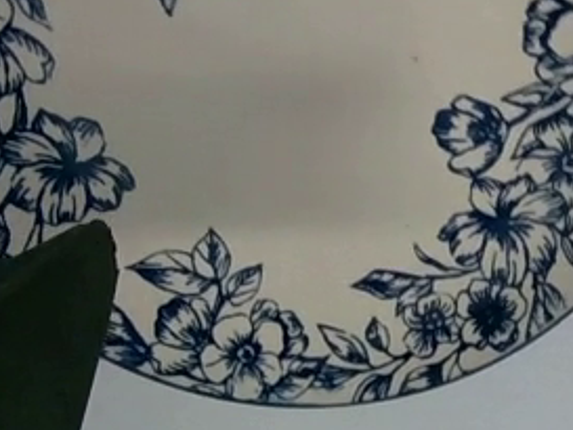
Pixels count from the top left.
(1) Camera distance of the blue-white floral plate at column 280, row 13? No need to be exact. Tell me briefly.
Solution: 22 cm or so.
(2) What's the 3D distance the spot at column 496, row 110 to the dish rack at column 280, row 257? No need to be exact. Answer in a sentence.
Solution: I can't answer that: there isn't a dish rack in the photo.
